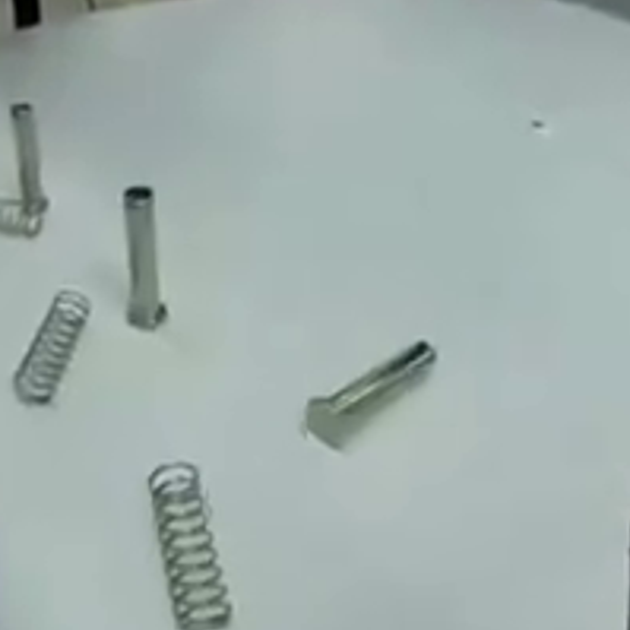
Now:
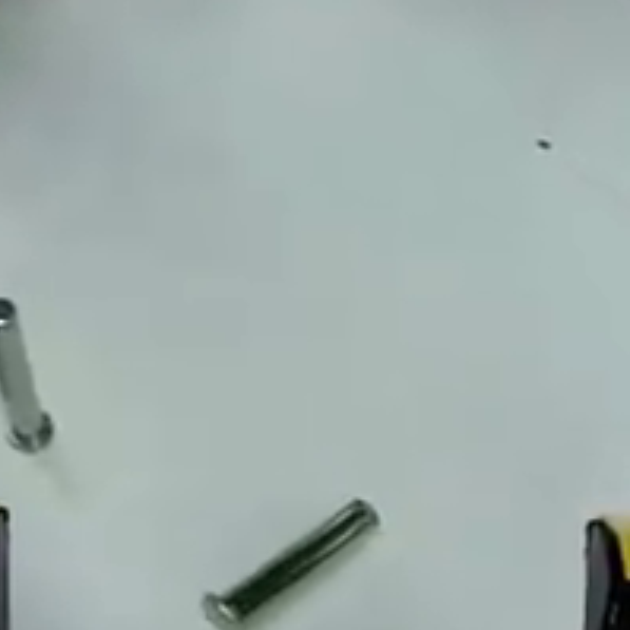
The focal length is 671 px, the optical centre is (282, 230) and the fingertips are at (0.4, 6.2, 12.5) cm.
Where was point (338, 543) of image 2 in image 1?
[409, 370]
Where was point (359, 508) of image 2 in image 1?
[422, 346]
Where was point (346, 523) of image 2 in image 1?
[414, 355]
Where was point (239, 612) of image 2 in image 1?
[337, 412]
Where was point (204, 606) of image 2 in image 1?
[309, 409]
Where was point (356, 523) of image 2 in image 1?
[421, 356]
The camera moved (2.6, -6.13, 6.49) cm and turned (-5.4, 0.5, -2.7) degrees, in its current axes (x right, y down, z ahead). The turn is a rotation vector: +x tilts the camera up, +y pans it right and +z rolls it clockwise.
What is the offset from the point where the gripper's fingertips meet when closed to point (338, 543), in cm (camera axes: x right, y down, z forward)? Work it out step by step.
Match in image 1: (409, 370)
Lens distortion: too large to triangulate
Depth ≈ 18.2 cm
Right of the camera ≈ 1.6 cm
Down from the camera ≈ 9.2 cm
Offset = (right, down, depth) - fingertips = (1.6, 9.2, 18.2) - (0.4, 6.2, 12.5) = (1.2, 3.0, 5.7) cm
Is that point where the fingertips would close? no
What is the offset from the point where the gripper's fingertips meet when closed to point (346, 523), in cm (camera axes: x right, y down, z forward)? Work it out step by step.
Match in image 1: (414, 355)
Lens distortion: too large to triangulate
Depth ≈ 18.6 cm
Right of the camera ≈ 1.9 cm
Down from the camera ≈ 8.8 cm
Offset = (right, down, depth) - fingertips = (1.9, 8.8, 18.6) - (0.4, 6.2, 12.5) = (1.5, 2.6, 6.1) cm
Is that point where the fingertips would close? no
